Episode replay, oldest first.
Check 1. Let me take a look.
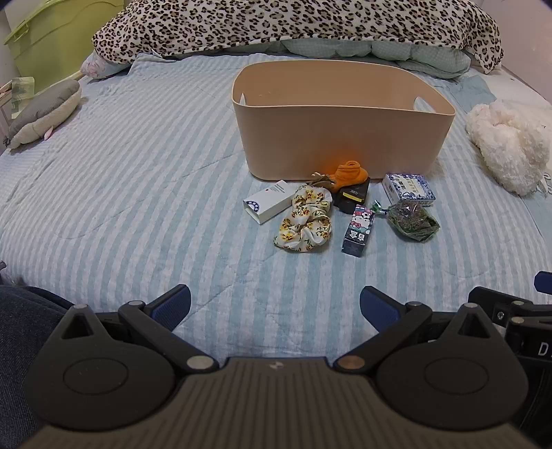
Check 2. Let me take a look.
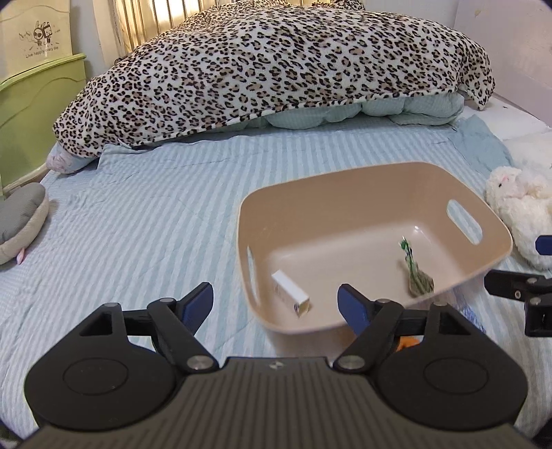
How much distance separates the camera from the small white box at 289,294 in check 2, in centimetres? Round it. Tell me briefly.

Estimated at 30 cm.

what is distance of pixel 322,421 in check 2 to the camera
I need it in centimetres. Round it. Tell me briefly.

Its depth is about 4 cm.

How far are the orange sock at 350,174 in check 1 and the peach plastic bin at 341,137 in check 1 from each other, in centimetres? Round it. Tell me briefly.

~4 cm

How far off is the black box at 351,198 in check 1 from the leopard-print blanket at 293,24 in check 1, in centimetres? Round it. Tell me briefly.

They're about 69 cm apart.

